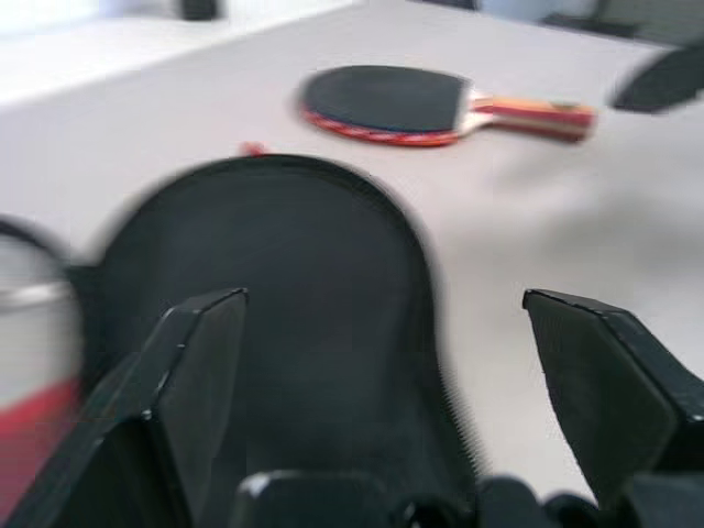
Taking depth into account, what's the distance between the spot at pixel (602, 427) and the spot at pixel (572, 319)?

Straight line: 0.8 in.

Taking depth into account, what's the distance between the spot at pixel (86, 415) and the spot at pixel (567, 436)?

Straight line: 3.3 in.

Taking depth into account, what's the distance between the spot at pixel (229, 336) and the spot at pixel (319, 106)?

Straight line: 12.3 in.

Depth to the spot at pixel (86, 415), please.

The camera is 2.3 in from the spot at pixel (86, 415).

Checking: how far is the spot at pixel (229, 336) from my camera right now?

Looks like 3.5 in.

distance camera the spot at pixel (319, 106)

Approximately 14.4 in.

